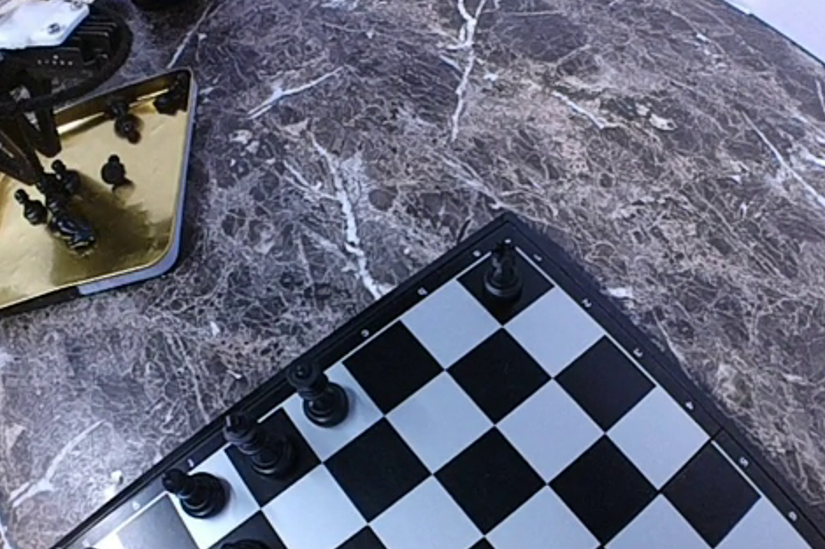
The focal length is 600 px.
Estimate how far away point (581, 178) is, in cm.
31.0
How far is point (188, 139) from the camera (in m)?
0.34
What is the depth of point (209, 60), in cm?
39.2
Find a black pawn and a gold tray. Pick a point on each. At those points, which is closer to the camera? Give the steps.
Black pawn: pixel (323, 397), depth ≈ 23.9 cm
Gold tray: pixel (14, 265), depth ≈ 32.3 cm
Comparison: 23.9 < 32.3
Closer: black pawn
